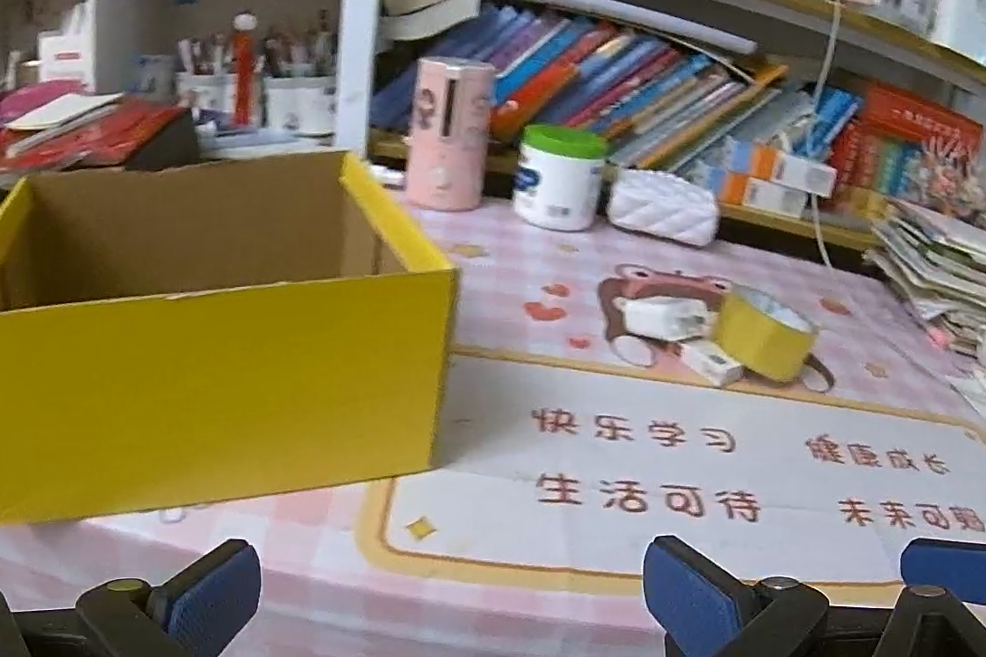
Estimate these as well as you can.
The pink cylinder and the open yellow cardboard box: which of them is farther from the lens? the pink cylinder
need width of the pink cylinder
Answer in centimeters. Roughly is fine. approx. 8cm
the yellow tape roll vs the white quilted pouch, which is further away the white quilted pouch
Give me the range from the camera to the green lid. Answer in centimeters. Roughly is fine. approx. 66cm
